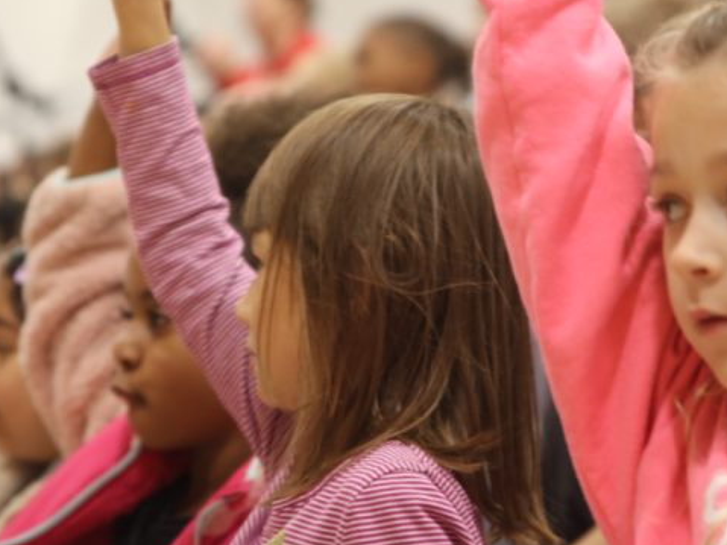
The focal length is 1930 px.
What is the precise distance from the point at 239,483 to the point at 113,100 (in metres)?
0.38

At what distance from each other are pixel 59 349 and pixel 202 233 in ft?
1.51

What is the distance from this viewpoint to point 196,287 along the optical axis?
68.4 inches

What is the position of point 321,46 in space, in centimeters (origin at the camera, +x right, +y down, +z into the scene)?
(-12, -62, 522)

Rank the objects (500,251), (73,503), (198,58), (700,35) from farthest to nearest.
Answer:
(198,58), (73,503), (500,251), (700,35)

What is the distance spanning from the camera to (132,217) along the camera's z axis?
5.79ft

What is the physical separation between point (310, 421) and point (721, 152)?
44 centimetres

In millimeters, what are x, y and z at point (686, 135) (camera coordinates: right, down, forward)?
(216, -92, 1292)

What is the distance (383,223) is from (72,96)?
6143 mm

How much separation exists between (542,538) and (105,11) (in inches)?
232

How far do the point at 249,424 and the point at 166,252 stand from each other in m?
0.17

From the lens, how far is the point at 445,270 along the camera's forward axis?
1550mm

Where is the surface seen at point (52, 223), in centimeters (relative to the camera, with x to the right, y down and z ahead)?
(-35, -5, 213)

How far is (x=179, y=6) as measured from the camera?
22.9 feet

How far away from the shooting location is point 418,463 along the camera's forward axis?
58.9 inches

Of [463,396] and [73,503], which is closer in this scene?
[463,396]

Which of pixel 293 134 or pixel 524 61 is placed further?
pixel 293 134

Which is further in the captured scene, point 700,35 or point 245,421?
point 245,421

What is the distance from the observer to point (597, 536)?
224 cm

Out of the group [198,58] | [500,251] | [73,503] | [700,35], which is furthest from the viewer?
[198,58]

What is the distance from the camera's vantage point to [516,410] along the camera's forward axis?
1586 mm

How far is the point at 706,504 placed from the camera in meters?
1.28

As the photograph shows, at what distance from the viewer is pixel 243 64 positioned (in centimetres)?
581
